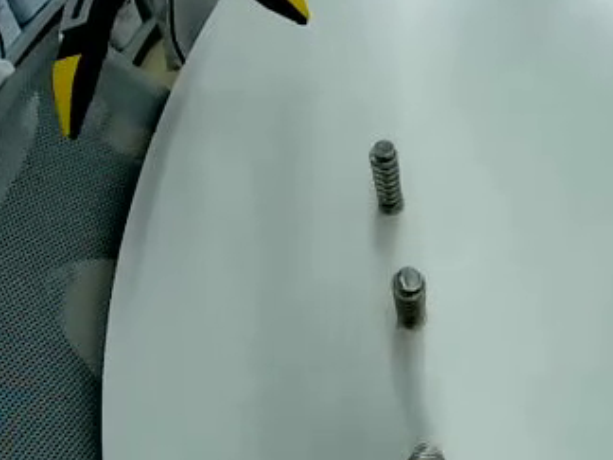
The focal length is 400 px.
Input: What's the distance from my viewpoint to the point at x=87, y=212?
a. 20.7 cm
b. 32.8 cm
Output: b
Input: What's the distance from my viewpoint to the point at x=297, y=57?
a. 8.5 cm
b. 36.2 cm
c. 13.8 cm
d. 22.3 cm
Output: b
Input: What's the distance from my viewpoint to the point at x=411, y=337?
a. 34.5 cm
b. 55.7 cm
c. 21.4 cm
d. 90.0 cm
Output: c
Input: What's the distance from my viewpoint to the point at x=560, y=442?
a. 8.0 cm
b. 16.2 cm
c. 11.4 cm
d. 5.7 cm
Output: b
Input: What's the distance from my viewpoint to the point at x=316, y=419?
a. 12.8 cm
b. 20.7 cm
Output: b
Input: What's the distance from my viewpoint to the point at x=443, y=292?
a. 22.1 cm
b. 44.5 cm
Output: a
